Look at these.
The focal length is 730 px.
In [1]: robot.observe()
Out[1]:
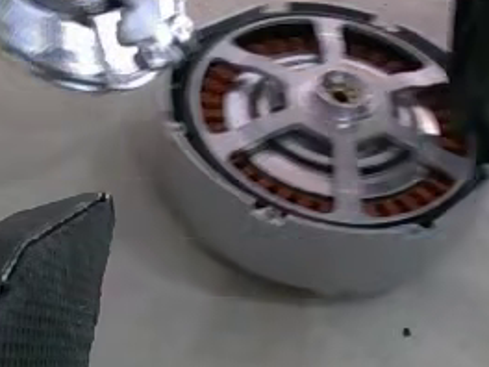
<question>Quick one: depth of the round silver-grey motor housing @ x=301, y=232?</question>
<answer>18.1 centimeters</answer>
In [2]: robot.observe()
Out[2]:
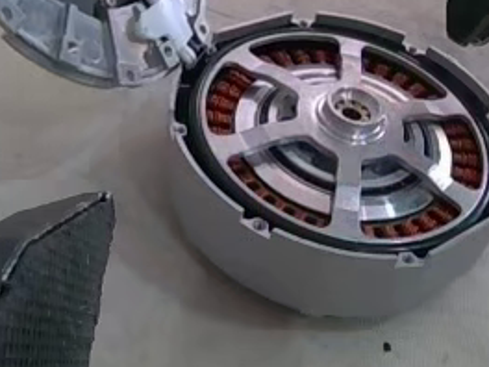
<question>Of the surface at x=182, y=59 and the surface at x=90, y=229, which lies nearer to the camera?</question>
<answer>the surface at x=90, y=229</answer>
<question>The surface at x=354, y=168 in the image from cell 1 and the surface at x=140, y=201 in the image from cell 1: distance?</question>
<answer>6.3 centimeters</answer>
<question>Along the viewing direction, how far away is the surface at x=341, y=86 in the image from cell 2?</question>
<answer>21.4 centimeters</answer>
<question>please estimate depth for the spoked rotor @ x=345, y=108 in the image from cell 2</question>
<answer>20.7 centimeters</answer>
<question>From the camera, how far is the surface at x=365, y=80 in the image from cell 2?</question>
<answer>22.1 centimeters</answer>
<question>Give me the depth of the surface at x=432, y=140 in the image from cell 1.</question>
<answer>20.8 centimeters</answer>
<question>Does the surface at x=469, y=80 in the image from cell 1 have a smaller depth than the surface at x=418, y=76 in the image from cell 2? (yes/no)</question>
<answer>yes</answer>
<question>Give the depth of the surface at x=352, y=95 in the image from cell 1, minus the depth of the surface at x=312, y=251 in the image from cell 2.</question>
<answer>3.8 centimeters</answer>
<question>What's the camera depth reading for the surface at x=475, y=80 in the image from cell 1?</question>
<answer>19.5 centimeters</answer>
